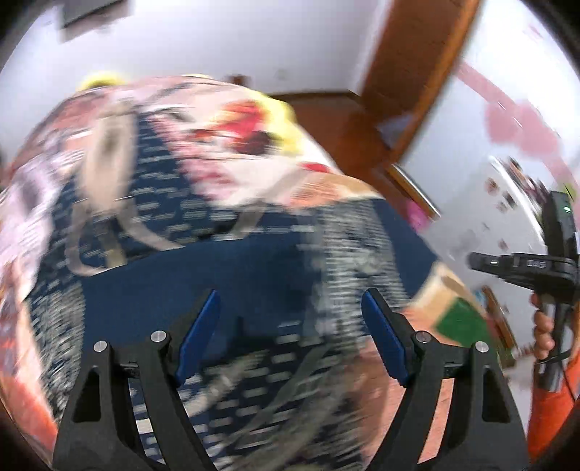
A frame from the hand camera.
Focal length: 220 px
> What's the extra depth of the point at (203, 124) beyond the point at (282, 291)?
It's 15 centimeters farther away.
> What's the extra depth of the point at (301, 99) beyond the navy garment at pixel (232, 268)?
It's 149 centimeters farther away.
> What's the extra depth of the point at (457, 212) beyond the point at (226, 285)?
It's 50 centimeters farther away.
